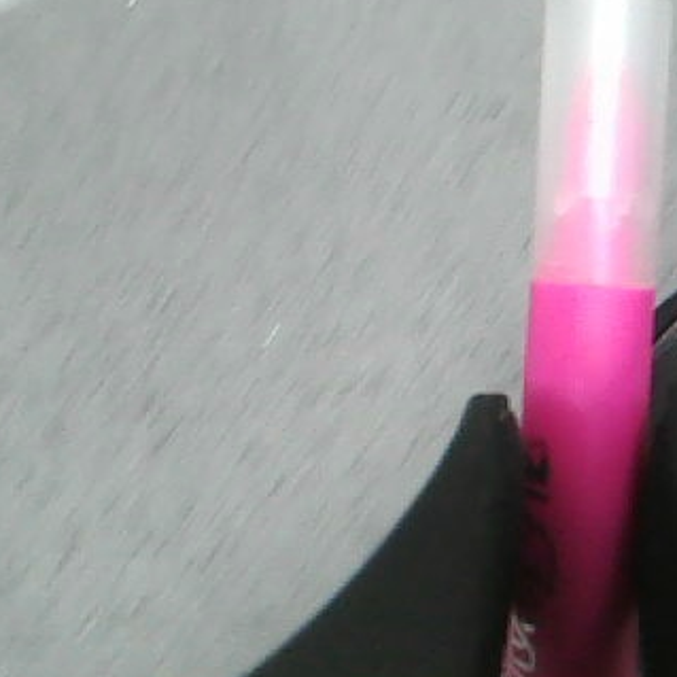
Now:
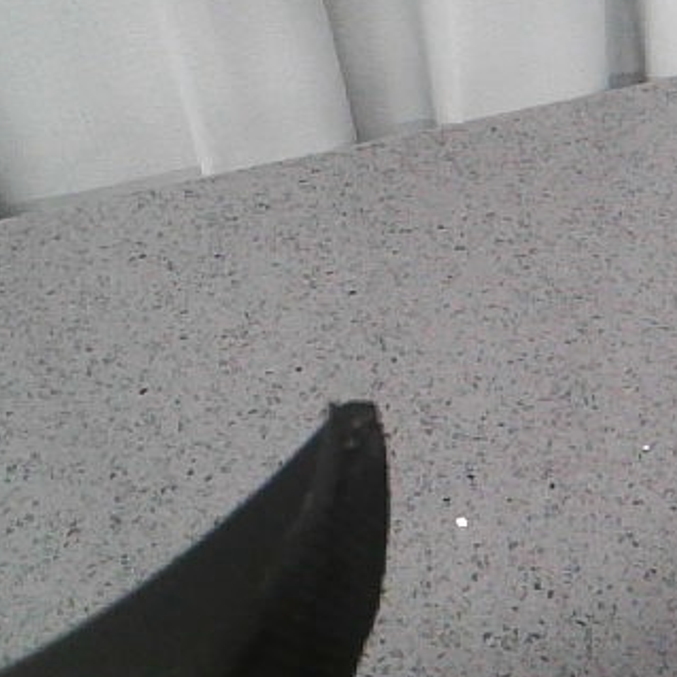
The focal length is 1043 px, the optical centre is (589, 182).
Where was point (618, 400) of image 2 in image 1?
[244, 272]
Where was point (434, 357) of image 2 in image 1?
[11, 285]
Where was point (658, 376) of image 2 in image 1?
[290, 231]
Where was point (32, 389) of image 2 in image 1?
out of view
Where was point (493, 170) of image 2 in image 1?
[63, 40]
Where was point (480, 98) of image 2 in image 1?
out of view
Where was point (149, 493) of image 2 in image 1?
out of view
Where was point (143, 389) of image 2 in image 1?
out of view
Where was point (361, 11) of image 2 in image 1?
out of view
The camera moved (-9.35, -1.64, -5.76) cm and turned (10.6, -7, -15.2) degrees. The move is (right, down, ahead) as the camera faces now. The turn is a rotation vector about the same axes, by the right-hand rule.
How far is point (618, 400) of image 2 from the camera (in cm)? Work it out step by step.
In image 1: (244, 272)
Lens distortion: small
Without the rotation = (244, 272) rotated by (-10.6, 7, 15.2) degrees = (336, 386)
Parallax in x = 336 - 618 = -282 px
Pixels from centre = 336 - 589 = -253 px
Depth = (focal length · move right - pixels from centre · move ahead) / parallax = (1043 · (-9.35) - (-253) · (-5.76)) / (-282) = (-9752.05 - 1457.28) / (-282) = -11209.33 / (-282) = 39.7 cm
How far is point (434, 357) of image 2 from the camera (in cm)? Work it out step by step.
In image 1: (11, 285)
Lens distortion: too large to triangulate
Depth by eye ≈ 40.9 cm
